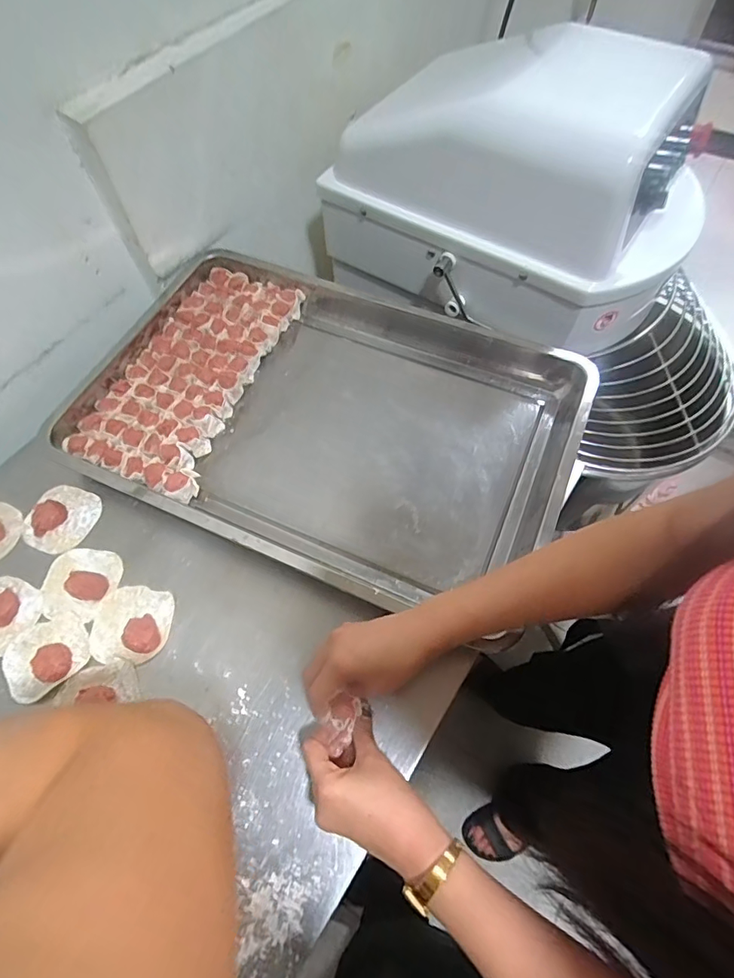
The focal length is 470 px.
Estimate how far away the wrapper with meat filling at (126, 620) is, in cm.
49.3
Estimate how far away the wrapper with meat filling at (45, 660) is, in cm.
47.9
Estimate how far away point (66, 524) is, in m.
0.547
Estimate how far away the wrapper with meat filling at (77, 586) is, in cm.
51.5
